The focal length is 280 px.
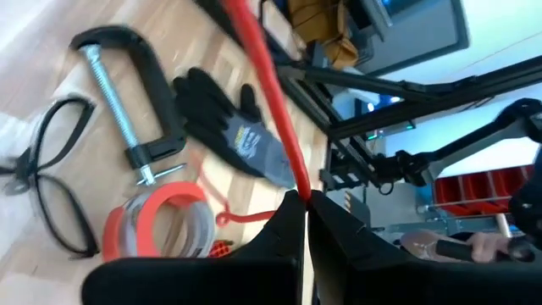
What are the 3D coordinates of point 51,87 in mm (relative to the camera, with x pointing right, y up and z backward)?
(-201, 61, -245)

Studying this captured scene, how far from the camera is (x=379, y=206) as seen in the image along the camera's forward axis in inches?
114.55

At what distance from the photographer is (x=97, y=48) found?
0.270 meters

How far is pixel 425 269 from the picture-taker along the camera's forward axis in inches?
1.33

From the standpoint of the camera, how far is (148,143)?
0.936 feet

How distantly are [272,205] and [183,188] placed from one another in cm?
20.0

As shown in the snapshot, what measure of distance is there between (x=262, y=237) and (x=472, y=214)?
14.272 feet

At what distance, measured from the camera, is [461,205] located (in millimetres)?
3479

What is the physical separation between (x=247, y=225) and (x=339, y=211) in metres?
0.325

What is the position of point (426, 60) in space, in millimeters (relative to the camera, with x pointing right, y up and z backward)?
(594, 368, -1056)

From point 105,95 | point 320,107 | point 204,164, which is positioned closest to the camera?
point 105,95

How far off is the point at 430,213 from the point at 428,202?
163mm

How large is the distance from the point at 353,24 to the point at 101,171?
122.2 cm

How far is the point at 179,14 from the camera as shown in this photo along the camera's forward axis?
37.6cm

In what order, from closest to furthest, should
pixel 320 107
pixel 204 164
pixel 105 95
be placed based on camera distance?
pixel 105 95, pixel 204 164, pixel 320 107

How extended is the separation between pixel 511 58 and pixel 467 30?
2195 millimetres

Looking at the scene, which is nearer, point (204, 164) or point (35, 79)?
point (35, 79)

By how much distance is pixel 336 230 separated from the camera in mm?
69

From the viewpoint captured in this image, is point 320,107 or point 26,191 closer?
point 26,191

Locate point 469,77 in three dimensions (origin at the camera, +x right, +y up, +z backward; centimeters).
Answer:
(33.2, 13.1, -45.9)

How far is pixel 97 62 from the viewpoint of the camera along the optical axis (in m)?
0.269

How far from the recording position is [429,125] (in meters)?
3.124

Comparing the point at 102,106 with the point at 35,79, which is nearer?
the point at 35,79
